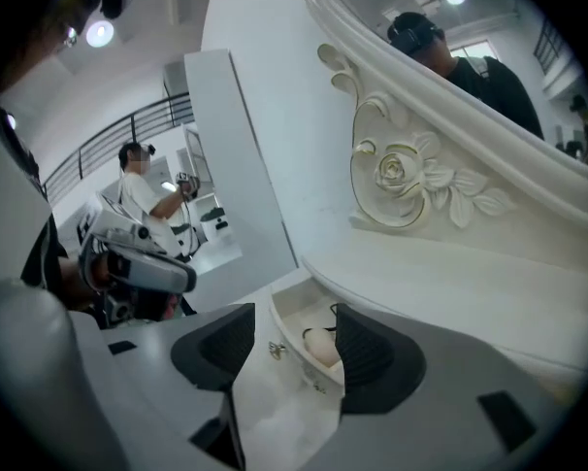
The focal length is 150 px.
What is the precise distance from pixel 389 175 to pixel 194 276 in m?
0.25

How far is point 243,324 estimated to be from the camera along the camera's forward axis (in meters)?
0.08

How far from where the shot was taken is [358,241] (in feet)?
0.78

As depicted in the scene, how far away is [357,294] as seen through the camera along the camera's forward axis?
0.13 m

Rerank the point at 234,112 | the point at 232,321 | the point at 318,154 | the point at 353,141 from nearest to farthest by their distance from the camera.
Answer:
1. the point at 232,321
2. the point at 353,141
3. the point at 318,154
4. the point at 234,112

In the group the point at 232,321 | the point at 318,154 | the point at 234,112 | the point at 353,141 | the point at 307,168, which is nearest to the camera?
the point at 232,321

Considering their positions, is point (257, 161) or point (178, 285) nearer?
point (178, 285)

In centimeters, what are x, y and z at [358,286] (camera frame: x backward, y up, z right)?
(-14.1, -5.3, 6.7)

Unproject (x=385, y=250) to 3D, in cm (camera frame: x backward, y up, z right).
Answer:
(-18.7, -2.1, 12.9)

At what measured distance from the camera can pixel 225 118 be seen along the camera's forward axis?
54.3 centimetres

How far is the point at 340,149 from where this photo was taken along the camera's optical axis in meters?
0.28

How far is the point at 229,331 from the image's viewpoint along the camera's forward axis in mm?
66

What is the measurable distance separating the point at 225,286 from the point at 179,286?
640 millimetres

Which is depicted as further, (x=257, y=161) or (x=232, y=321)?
(x=257, y=161)

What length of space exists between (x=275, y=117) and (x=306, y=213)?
361 mm

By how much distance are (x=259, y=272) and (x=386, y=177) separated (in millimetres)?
699

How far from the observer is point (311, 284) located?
23.8 centimetres

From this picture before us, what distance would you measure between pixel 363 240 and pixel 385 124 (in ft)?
0.57

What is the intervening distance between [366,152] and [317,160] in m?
0.19

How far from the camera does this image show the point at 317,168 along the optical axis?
366 millimetres

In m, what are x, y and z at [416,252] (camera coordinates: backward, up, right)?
(-0.157, -0.022, 0.158)

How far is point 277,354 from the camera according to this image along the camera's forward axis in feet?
0.47
